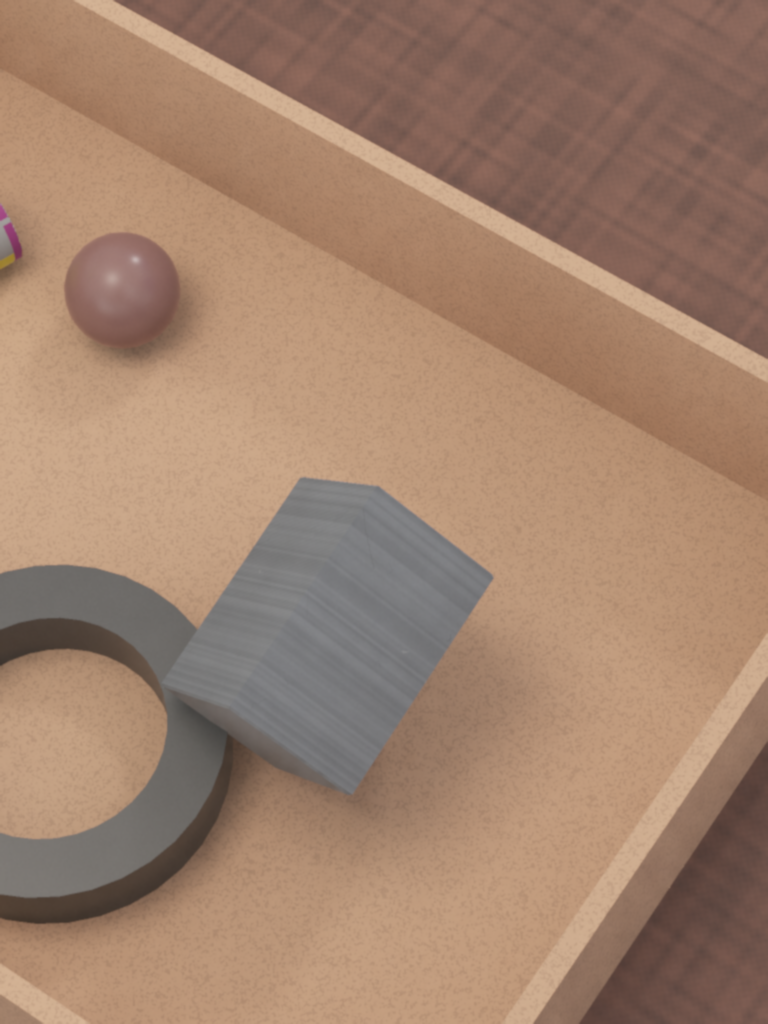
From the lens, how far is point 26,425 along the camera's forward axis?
3.289 feet

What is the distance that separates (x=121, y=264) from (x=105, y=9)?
8.8 centimetres

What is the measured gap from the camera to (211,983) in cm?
90.9

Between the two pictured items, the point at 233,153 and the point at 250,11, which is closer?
the point at 233,153

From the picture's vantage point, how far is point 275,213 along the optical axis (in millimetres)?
1032

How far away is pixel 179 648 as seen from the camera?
936 millimetres

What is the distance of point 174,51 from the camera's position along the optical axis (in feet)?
3.233

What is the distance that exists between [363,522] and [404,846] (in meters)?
0.117

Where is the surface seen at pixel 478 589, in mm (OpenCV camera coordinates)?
(29, 24, 890)

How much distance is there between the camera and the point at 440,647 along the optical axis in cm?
88.6

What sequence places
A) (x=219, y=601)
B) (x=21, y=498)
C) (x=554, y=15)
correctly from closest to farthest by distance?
1. (x=219, y=601)
2. (x=21, y=498)
3. (x=554, y=15)

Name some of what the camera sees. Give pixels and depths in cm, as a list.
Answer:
- box (328, 631): 87.1 cm

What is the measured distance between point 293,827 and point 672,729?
12.6 cm

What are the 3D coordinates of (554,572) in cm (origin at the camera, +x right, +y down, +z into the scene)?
(5.7, 2.0, 97.1)

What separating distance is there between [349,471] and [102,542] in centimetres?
8.7

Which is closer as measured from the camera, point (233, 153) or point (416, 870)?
point (416, 870)

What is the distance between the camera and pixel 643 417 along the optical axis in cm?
98.8

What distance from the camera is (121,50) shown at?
39.54 inches
